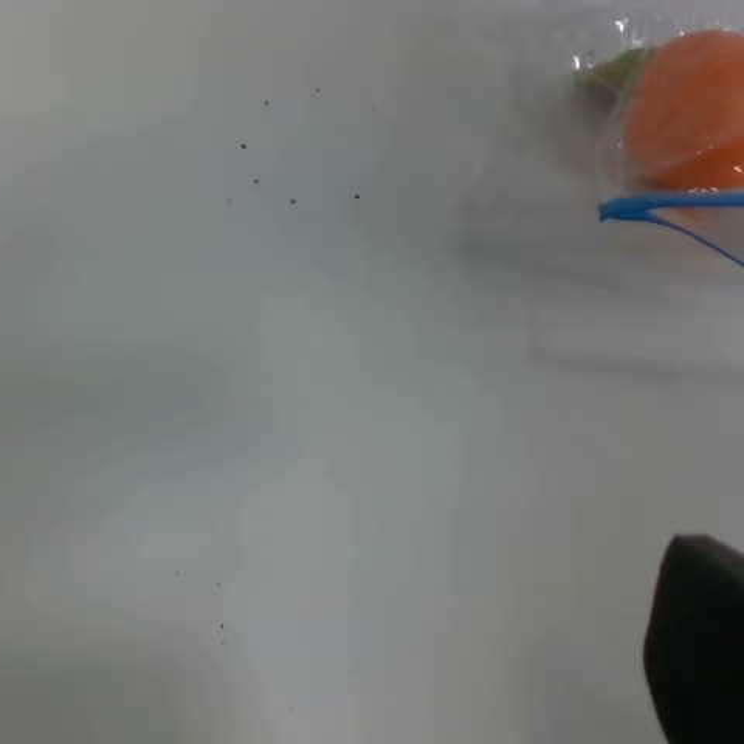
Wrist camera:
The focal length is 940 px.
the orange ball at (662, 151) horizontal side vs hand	right
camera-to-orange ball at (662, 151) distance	44 centimetres
